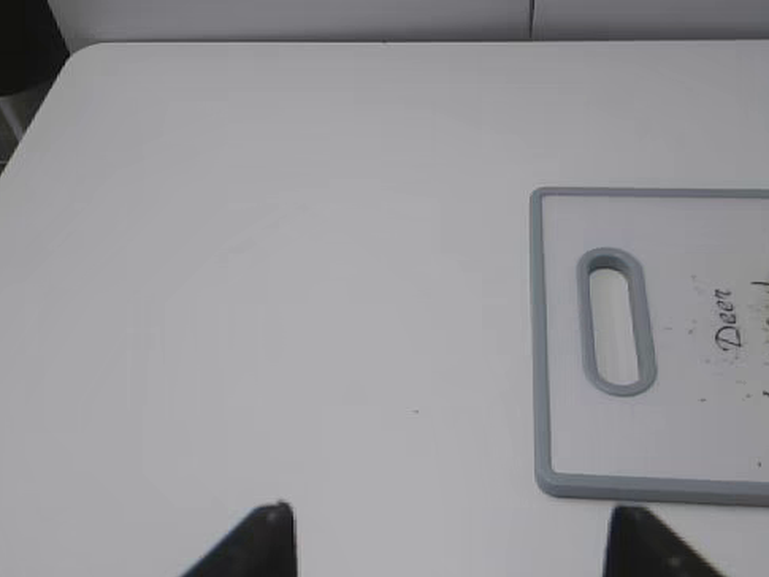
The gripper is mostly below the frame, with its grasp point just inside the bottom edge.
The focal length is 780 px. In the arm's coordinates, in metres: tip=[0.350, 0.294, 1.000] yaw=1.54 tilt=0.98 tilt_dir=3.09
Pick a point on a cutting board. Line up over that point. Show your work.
Cutting board: at (725, 416)
Going straight down, the gripper lands: below the image
Gap right in the image ≈ 0.160 m
Gap up in the image ≈ 0.175 m
Image right, in the arm's axes = (cos(yaw), sin(yaw)) = (cos(1.54), sin(1.54)) = (0.031, 1.000)
Image up, in the arm's axes = (-sin(yaw), cos(yaw)) = (-1.000, 0.031)
Move = gap right * image right + gap up * image up = 0.160 * (0.031, 1.000) + 0.175 * (-1.000, 0.031) = (-0.170, 0.165) m
New position = tip + move = (0.350, 0.294) + (-0.170, 0.165) = (0.180, 0.459) m
Distance to move = sqrt((-0.170)^2 + 0.165^2) = 0.237 m
Already lined up (within 0.02 m)? 0.237 >= 0.02, so no
